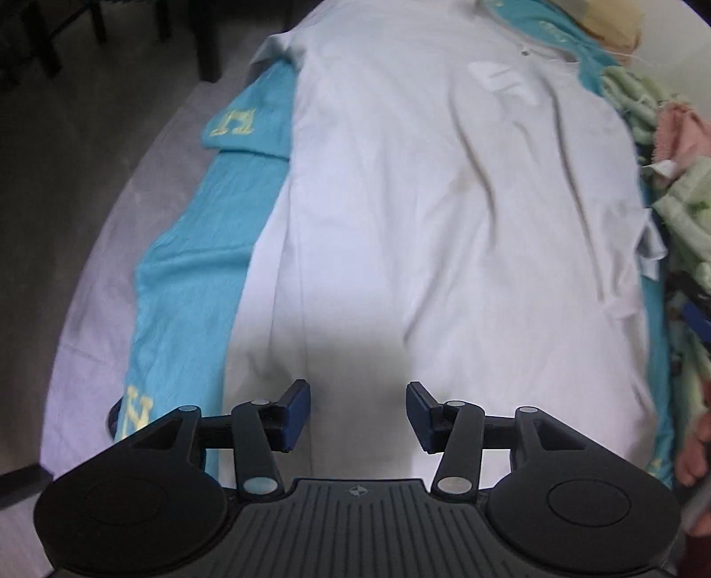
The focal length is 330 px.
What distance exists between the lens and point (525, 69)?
1.153ft

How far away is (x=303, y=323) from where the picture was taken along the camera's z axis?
190mm

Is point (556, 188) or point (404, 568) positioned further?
point (556, 188)

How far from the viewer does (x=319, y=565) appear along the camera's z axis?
0.04 m

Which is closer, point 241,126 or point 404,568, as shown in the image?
point 404,568

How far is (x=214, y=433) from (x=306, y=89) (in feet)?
0.96

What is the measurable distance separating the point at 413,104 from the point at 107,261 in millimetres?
688

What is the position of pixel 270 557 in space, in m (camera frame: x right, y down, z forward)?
(-0.014, 0.040, 0.041)

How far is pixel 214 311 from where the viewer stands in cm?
21.7

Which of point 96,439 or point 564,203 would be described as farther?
point 96,439

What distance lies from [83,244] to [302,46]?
26.09 inches

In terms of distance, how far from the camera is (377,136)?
0.24 m

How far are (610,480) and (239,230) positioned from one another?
0.25 metres

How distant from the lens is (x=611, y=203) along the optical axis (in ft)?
1.00

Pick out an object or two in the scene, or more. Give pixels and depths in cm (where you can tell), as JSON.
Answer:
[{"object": "grey floor", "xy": [67, 156]}, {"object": "T-shirt", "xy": [445, 214]}, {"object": "teal bedsheet", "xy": [187, 285], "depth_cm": 22.0}]

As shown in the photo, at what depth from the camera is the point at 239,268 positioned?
224 mm

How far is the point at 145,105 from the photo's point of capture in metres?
0.65

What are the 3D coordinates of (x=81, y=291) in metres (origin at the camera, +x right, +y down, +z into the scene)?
(-0.624, -0.041, 0.552)
